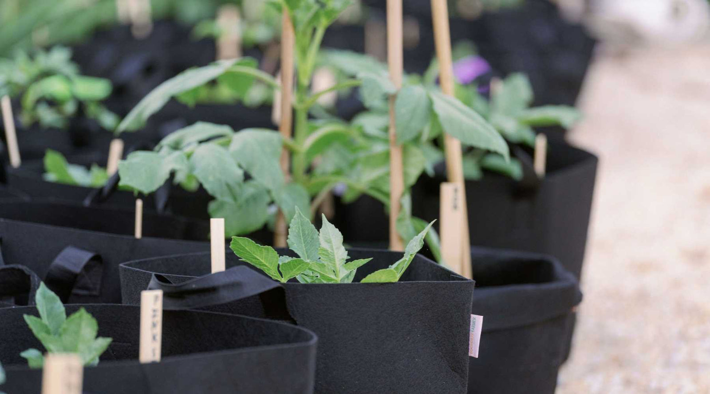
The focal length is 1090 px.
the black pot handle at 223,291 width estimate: 3 cm
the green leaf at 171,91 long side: 16 cm
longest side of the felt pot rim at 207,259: 34 cm
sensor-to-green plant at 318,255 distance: 105 cm
